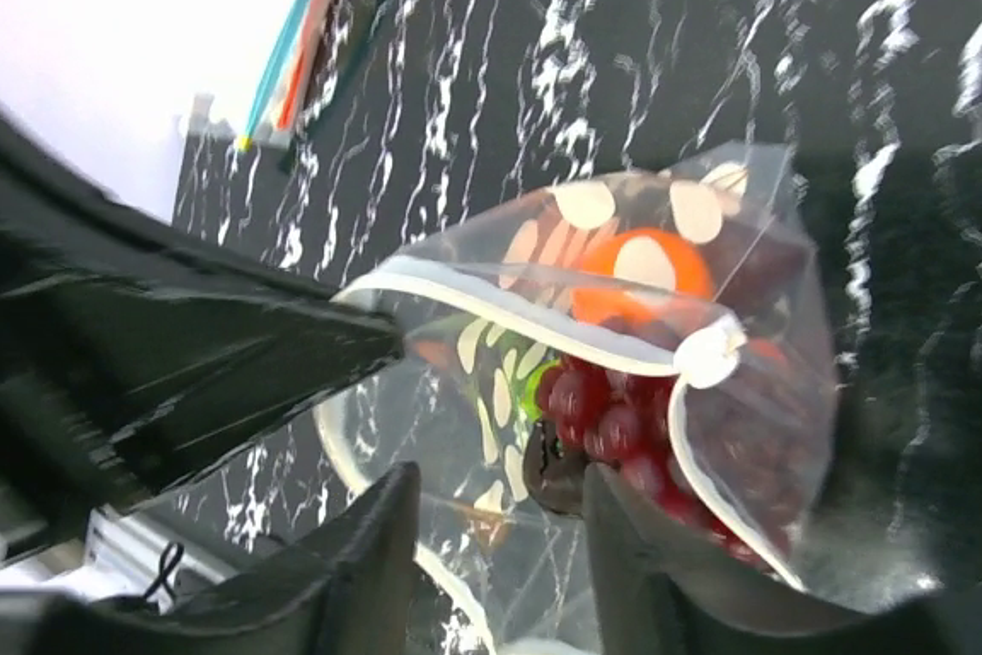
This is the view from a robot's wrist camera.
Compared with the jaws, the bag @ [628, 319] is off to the right.
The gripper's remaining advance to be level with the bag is 57 mm.
